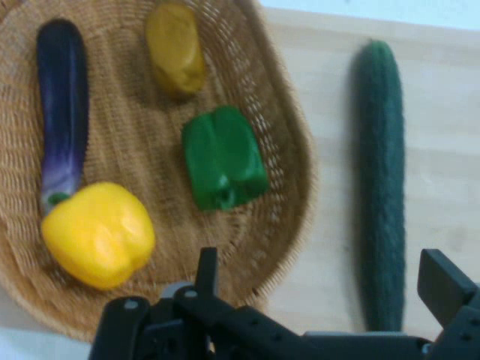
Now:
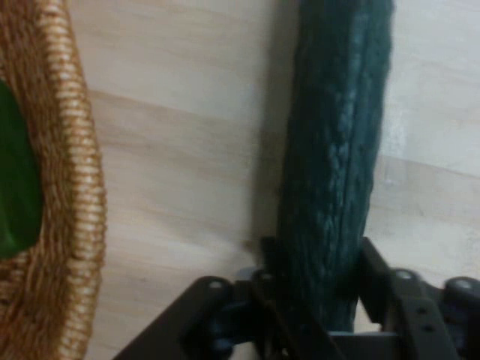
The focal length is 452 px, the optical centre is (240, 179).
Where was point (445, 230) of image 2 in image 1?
[456, 181]
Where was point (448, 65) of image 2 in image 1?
[441, 104]
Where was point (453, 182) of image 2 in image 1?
[455, 158]
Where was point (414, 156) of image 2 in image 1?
[432, 147]
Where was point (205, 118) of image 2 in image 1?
[326, 137]
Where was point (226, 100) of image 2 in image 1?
[336, 128]
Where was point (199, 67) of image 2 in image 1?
[320, 115]
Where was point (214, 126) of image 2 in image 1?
[331, 141]
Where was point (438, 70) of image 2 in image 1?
[436, 106]
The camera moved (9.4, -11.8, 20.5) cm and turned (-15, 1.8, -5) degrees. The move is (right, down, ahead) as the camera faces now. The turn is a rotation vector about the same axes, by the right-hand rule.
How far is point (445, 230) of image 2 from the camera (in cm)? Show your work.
Same point in image 1: (456, 181)
Lens distortion: small
With the camera's turn undone = (456, 181) rotated by (15, -1.8, 5) degrees = (449, 80)
Disparity in y = 80 - 230 = -150 px
Pixels from centre = 80 - 179 = -99 px
Depth = (focal length × move down - pixels from centre × move ahead) / disparity = (452 × (-11.8) - (-99) × 20.5) / (-150) = (-5333.6 - (-2029.5)) / (-150) = -3304.1 / (-150) = 22.0 cm
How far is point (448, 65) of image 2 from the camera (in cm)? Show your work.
Same point in image 1: (441, 104)
Lens distortion: small
With the camera's turn undone = (441, 104) rotated by (15, -1.8, 5) degrees = (450, -5)
Disparity in y = -5 - 65 = -70 px
Pixels from centre = -5 - 179 = -184 px
Depth = (focal length × move down - pixels from centre × move ahead) / disparity = (452 × (-11.8) - (-184) × 20.5) / (-70) = (-5333.6 - (-3772)) / (-70) = -1561.6 / (-70) = 22.3 cm
